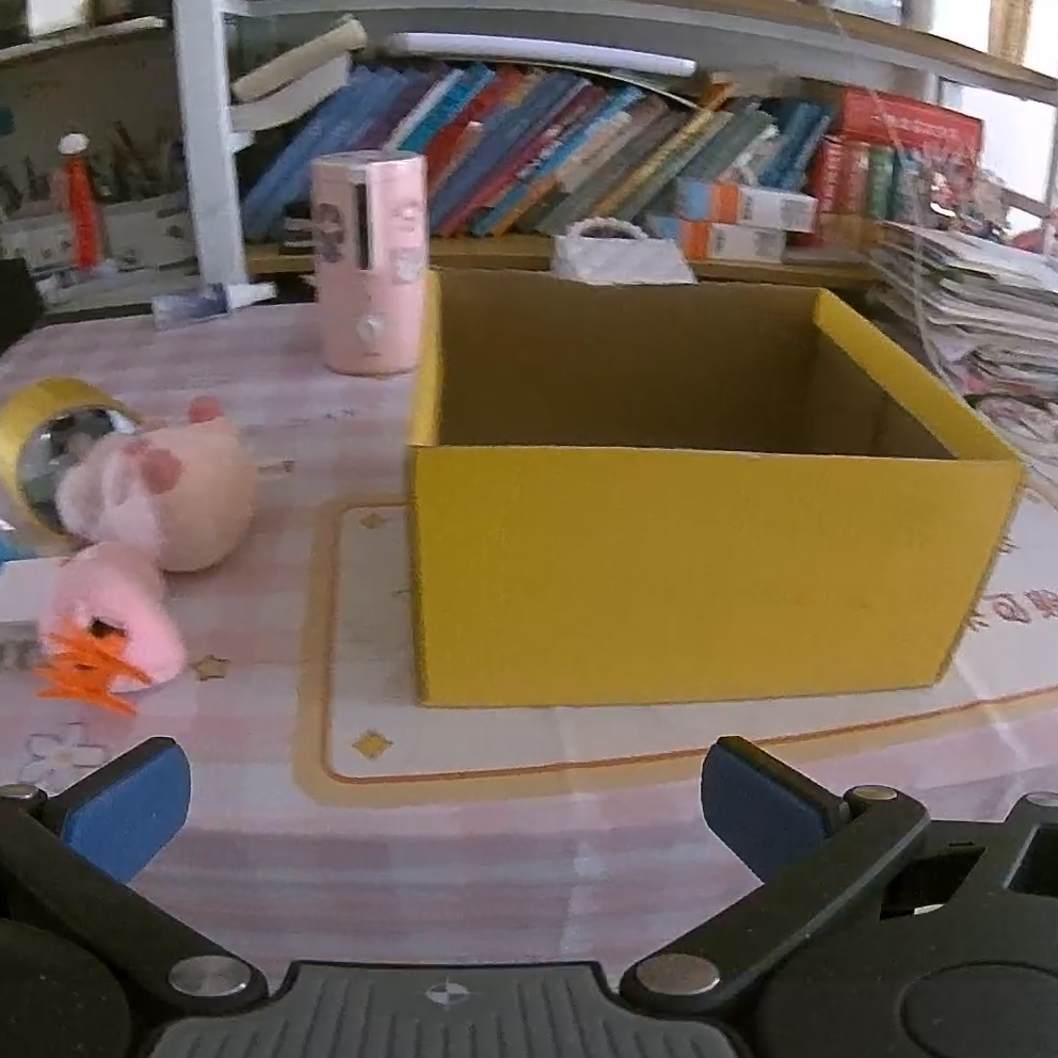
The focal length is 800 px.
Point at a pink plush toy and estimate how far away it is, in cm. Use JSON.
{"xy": [171, 489], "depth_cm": 34.7}
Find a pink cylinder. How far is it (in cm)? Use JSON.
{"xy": [366, 195], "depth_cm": 51.0}
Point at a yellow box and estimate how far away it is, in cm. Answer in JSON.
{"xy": [674, 494], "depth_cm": 25.7}
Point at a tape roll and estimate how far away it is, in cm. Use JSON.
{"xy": [46, 426], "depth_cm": 36.9}
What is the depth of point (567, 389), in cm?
46.1
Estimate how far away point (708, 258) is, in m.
0.755
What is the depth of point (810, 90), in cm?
75.7
